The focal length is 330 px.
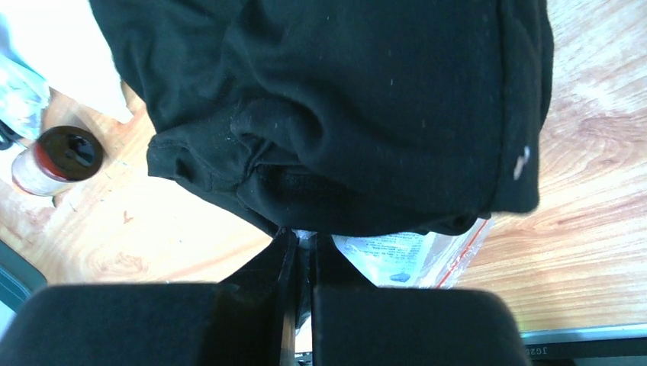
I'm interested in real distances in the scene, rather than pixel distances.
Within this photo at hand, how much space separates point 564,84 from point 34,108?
359 millimetres

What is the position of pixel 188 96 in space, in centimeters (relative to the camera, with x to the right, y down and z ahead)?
(-7.1, -4.5, 17.5)

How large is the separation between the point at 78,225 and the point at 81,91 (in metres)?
0.195

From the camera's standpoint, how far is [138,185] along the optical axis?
28.2cm

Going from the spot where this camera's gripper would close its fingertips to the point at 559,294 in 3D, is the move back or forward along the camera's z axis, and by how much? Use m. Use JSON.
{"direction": "forward", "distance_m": 0.031}

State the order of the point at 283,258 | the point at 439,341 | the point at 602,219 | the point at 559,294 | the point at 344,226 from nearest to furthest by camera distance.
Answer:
the point at 439,341
the point at 283,258
the point at 344,226
the point at 602,219
the point at 559,294

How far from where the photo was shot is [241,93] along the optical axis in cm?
15.7

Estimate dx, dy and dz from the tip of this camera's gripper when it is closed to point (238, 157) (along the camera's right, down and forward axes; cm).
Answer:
(-3.2, -3.1, 0.4)

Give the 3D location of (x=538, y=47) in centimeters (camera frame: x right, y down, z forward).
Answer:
(7.6, -4.7, 11.4)

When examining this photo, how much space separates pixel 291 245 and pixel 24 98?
0.288m

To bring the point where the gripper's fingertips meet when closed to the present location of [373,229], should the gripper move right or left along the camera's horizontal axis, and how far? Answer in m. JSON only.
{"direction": "right", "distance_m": 0.026}

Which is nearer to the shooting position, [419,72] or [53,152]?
[419,72]

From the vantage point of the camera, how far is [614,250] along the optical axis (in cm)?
15.7

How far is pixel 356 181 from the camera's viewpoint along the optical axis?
0.118m

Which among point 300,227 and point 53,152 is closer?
point 300,227

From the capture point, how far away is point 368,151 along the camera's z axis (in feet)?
0.380

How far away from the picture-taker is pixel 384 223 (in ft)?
0.406

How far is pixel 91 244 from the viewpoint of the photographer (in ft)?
1.246

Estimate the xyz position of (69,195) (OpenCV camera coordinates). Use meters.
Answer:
(-0.262, 0.015, 0.340)

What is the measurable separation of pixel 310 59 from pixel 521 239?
0.143m

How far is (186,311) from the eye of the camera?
0.032m

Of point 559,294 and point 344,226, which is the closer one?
point 344,226

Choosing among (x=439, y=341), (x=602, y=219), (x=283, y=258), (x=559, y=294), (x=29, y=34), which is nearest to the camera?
(x=439, y=341)

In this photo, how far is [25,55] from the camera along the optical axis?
0.237 meters

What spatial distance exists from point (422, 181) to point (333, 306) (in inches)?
3.53

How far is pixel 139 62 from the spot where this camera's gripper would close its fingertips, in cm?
13.0
